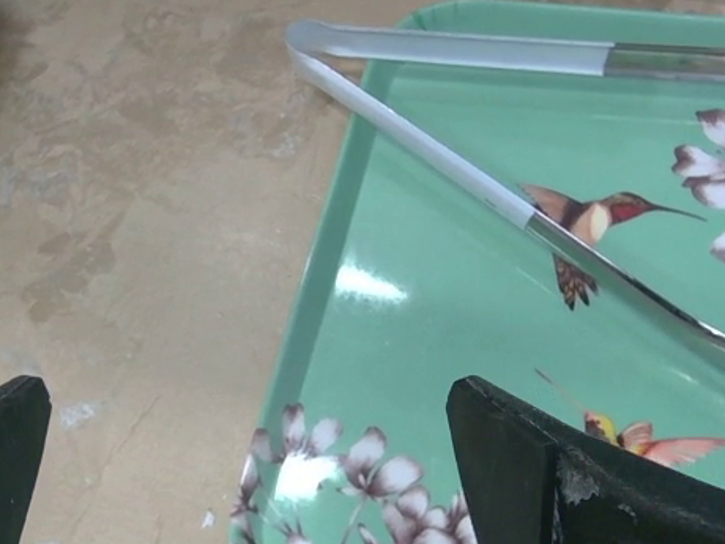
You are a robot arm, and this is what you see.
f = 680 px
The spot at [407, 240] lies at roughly 33.4 centimeters from the camera.
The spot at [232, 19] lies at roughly 39.4 centimeters from the camera.
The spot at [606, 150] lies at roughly 33.7 centimeters from the camera.
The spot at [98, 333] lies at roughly 33.8 centimeters from the camera.
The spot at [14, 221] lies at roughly 36.6 centimeters from the camera.
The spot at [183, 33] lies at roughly 39.6 centimeters from the camera.
